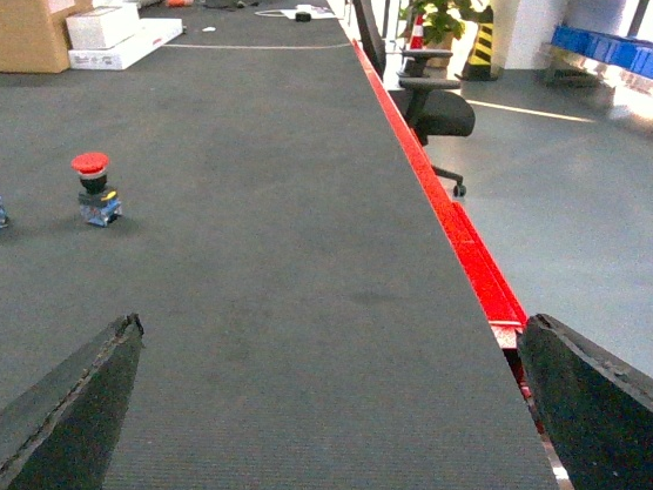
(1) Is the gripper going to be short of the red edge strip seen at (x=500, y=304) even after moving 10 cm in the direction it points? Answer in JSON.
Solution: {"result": true}
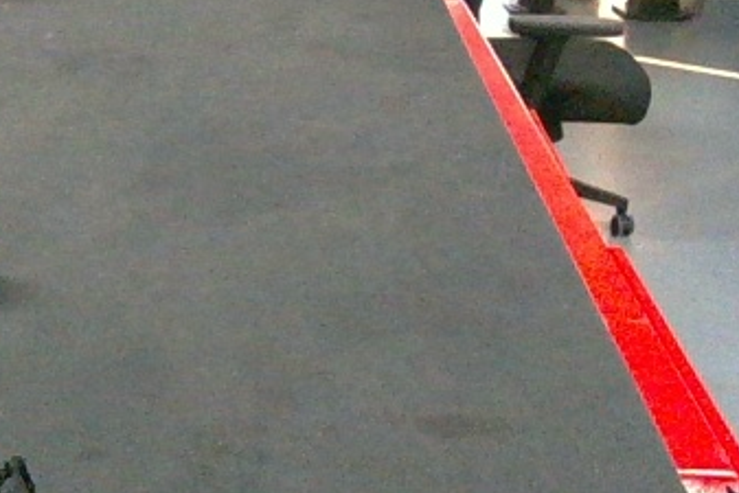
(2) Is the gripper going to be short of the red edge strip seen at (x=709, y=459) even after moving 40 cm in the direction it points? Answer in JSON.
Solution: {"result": false}
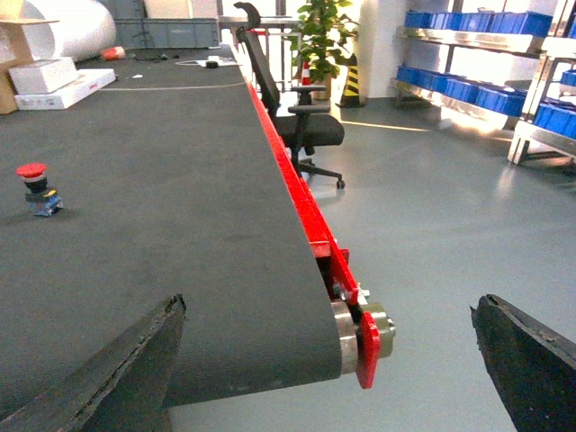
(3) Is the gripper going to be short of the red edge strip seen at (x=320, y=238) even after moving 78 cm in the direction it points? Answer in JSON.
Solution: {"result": false}
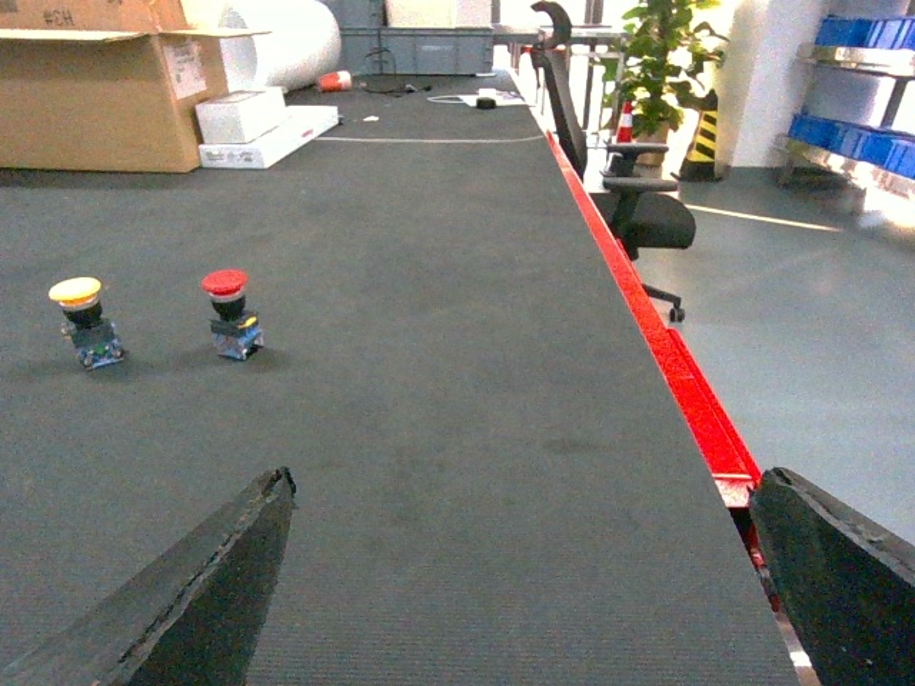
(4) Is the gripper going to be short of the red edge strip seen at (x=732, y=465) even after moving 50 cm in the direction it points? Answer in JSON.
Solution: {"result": false}
